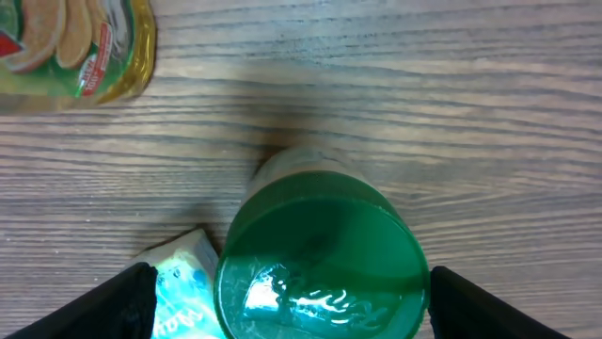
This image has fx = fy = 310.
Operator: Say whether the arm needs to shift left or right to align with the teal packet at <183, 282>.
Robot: Confirmed: left.
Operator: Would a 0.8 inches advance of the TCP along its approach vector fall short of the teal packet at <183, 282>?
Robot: Yes.
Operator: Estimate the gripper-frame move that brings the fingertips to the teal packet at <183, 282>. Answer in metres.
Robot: It's 0.056 metres left, 0.042 metres down and 0.040 metres forward.
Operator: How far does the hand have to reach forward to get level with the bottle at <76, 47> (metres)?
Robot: 0.033 metres in the pointing direction.
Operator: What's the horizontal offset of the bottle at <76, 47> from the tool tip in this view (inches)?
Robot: 2.8 inches left, roughly.
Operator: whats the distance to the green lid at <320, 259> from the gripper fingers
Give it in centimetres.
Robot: Close to 1.6 centimetres.
